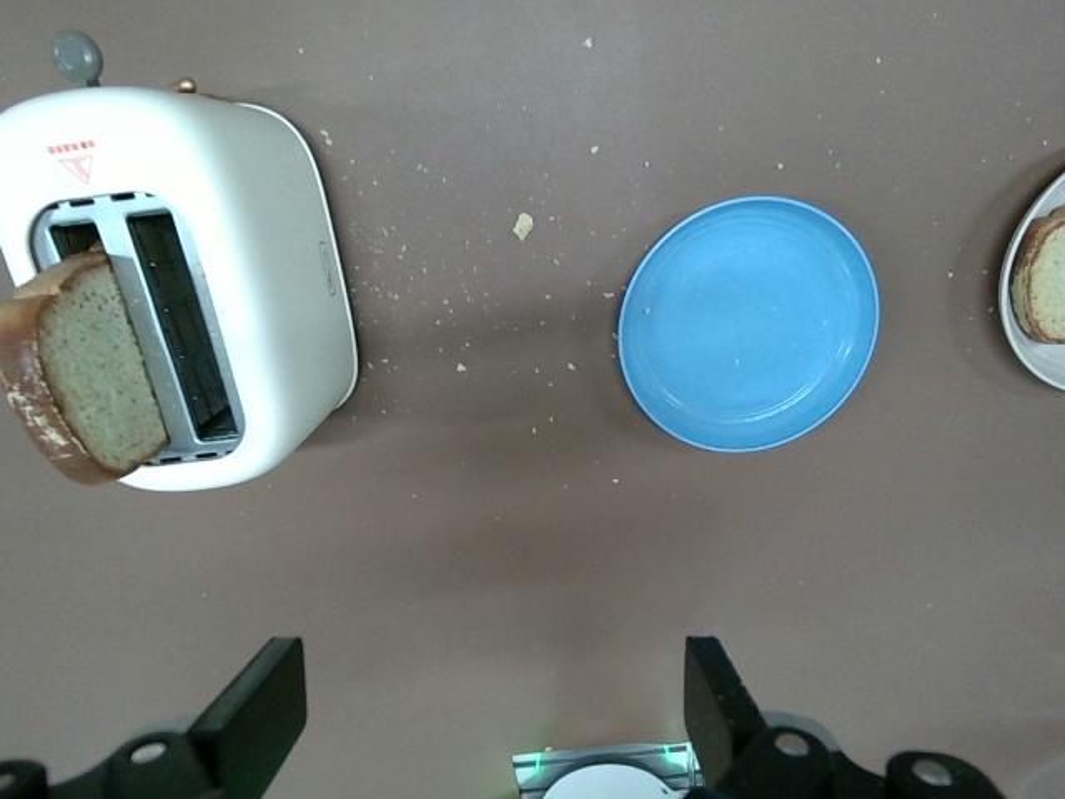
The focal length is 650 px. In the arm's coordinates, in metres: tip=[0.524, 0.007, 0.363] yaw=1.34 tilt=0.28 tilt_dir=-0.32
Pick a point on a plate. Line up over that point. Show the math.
Plate: at (749, 325)
Going straight down, the gripper lands at: (534, 315)
Offset right in the picture ≈ 0.169 m
Offset up in the picture ≈ -0.011 m
Picture right, in the arm's axes = (cos(yaw), sin(yaw)) = (cos(1.34), sin(1.34)) = (0.229, 0.973)
Picture up, in the arm's axes = (-sin(yaw), cos(yaw)) = (-0.973, 0.229)
Move = offset right × picture right + offset up × picture up = 0.169 × (0.229, 0.973) + (-0.011) × (-0.973, 0.229) = (0.049, 0.162) m
Target = tip + move = (0.524, 0.007) + (0.049, 0.162) = (0.573, 0.169) m
Length of the move = √(0.049² + 0.162²) = 0.169 m
Already lined up (within 0.02 m)? 0.169 ≥ 0.02, so no
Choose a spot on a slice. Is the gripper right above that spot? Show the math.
Slice: at (72, 362)
Going straight down, the gripper lands at: (534, 315)
Offset right in the picture ≈ -0.213 m
Offset up in the picture ≈ 0.032 m, ignoring height (the point only appears below the landing spot because of the viewpoint)
Picture right, in the arm's axes = (cos(yaw), sin(yaw)) = (cos(1.34), sin(1.34)) = (0.229, 0.973)
Picture up, in the arm's axes = (-sin(yaw), cos(yaw)) = (-0.973, 0.229)
Move = offset right × picture right + offset up × picture up = -0.213 × (0.229, 0.973) + 0.032 × (-0.973, 0.229) = (-0.080, -0.200) m
Target = tip + move = (0.524, 0.007) + (-0.080, -0.200) = (0.444, -0.193) m
Length of the move = √((-0.080)² + (-0.200)²) = 0.215 m
Lined up (within 0.02 m)? 0.215 ≥ 0.02, so no
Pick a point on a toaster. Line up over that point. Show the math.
Toaster: at (197, 190)
Going straight down, the gripper lands at: (534, 315)
Offset right in the picture ≈ -0.166 m
Offset up in the picture ≈ 0.106 m
Picture right, in the arm's axes = (cos(yaw), sin(yaw)) = (cos(1.34), sin(1.34)) = (0.229, 0.973)
Picture up, in the arm's axes = (-sin(yaw), cos(yaw)) = (-0.973, 0.229)
Move = offset right × picture right + offset up × picture up = -0.166 × (0.229, 0.973) + 0.106 × (-0.973, 0.229) = (-0.141, -0.137) m
Target = tip + move = (0.524, 0.007) + (-0.141, -0.137) = (0.383, -0.130) m
Length of the move = √((-0.141)² + (-0.137)²) = 0.197 m
Already lined up (within 0.02 m)? 0.197 ≥ 0.02, so no
